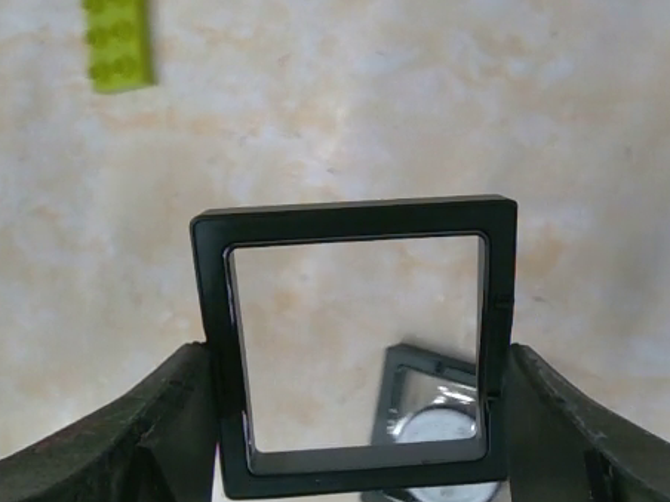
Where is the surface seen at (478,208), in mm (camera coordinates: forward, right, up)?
(131, 30, 9)

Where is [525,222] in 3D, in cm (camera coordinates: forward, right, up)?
(23.2, 7.0, 1.0)

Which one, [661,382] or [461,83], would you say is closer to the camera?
[661,382]

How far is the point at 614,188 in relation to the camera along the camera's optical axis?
217 millimetres

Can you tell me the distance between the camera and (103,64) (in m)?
0.31

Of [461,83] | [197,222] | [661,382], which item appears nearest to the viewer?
[197,222]

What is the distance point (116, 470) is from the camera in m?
0.08

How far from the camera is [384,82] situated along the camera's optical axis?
0.26 meters

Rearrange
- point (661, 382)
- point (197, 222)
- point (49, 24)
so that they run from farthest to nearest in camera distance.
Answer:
point (49, 24)
point (661, 382)
point (197, 222)

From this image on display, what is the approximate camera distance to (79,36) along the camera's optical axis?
13.05 inches

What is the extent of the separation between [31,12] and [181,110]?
0.11m

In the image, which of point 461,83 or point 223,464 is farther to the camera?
point 461,83

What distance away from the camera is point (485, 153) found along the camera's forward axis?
238mm

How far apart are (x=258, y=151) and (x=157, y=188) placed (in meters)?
0.06

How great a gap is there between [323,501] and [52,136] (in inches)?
9.09

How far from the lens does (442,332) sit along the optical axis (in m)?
0.25

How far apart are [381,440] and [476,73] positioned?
150 millimetres

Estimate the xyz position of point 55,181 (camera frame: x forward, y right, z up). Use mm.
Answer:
(348, -146, 36)

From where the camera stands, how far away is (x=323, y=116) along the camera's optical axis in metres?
0.27

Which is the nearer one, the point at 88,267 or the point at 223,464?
the point at 223,464

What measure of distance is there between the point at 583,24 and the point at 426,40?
0.06 meters

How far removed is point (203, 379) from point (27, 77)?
0.29 metres

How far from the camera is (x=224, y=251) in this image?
0.13 m
